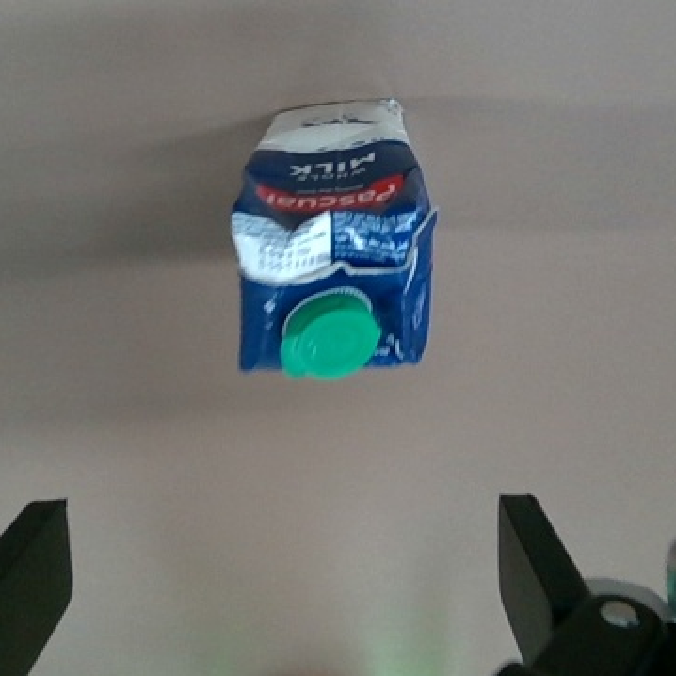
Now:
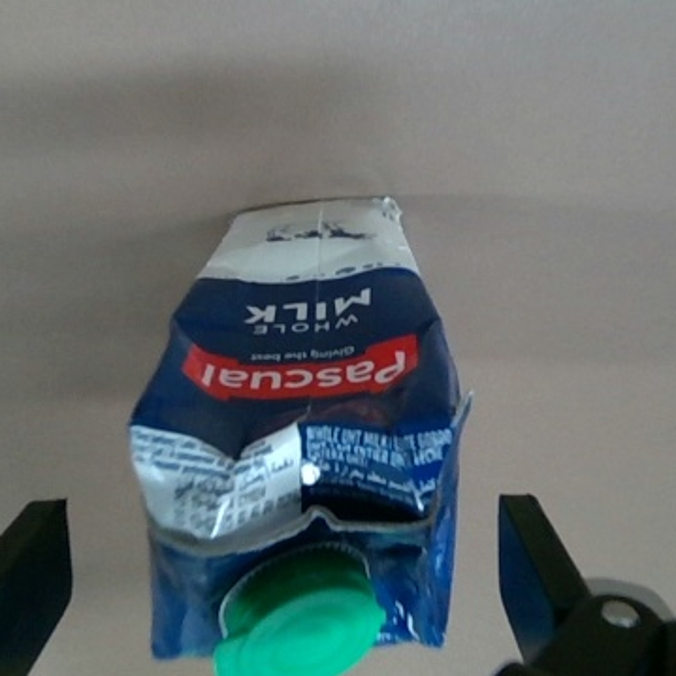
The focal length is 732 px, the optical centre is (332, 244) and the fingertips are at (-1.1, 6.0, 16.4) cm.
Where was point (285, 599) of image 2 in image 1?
[323, 313]
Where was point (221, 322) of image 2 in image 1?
[275, 173]
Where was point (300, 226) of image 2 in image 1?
[326, 117]
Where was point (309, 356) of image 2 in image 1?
[334, 190]
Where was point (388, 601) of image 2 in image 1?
[383, 332]
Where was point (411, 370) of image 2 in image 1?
[397, 192]
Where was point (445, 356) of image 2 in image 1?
[419, 183]
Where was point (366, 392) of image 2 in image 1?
[369, 206]
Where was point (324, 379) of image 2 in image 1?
[344, 201]
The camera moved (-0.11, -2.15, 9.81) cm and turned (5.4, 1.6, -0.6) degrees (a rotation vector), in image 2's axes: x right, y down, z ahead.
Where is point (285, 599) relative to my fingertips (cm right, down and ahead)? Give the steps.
In image 1: (323, 313)
Lens distortion: small
With the camera's turn undone = (323, 313) rotated by (-5.4, -1.6, 0.6) degrees = (301, 383)
Parallax in y = 383 - 599 = -216 px
Pixels from centre = 383 - 244 = 139 px
Depth = (focal length * move down - pixels from centre * move ahead) / parallax = (732 * (-2.15) - 139 * 9.81) / (-216) = (-1573.8 - 1363.59) / (-216) = -2937.39 / (-216) = 13.6 cm
Right of the camera = (x - centre x) * depth / focal length = (285 - 332) * 13.6 / 732 = -0.9 cm
Down from the camera = (y - centre y) * depth / focal length = (599 - 244) * 13.6 / 732 = 6.6 cm
Offset = (right, down, depth) - fingertips = (-0.9, 6.6, 13.6) - (-1.1, 6.0, 16.4) = (0.2, 0.6, -2.8) cm
Between the fingers? maybe
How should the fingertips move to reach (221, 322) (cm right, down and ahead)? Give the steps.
In image 1: (275, 173)
Lens distortion: small
With the camera's turn undone = (275, 173) rotated by (-5.4, -1.6, 0.6) degrees = (255, 241)
Parallax in y = 241 - 322 = -81 px
Pixels from centre = 241 - 244 = -3 px
Depth = (focal length * move down - pixels from centre * move ahead) / parallax = (732 * (-2.15) - (-3) * 9.81) / (-81) = (-1573.8 - (-29.43)) / (-81) = -1544.37 / (-81) = 19.1 cm
Right of the camera = (x - centre x) * depth / focal length = (221 - 332) * 19.1 / 732 = -2.9 cm
Down from the camera = (y - centre y) * depth / focal length = (322 - 244) * 19.1 / 732 = 2.0 cm
Offset = (right, down, depth) - fingertips = (-2.9, 2.0, 19.1) - (-1.1, 6.0, 16.4) = (-1.8, -4.0, 2.7) cm
Between the fingers? no
